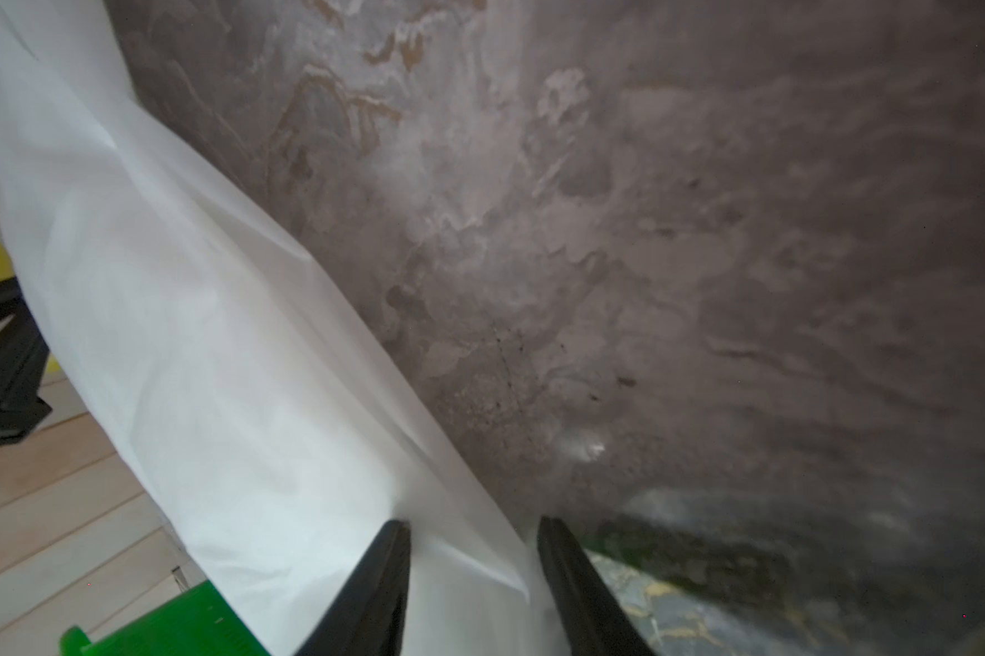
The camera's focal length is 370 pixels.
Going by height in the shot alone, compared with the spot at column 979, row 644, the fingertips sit higher.
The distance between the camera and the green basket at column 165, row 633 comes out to 0.263 m.
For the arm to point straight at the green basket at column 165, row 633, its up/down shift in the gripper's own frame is 0.209 m down.
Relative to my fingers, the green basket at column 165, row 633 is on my left.
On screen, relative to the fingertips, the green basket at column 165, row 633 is lower.
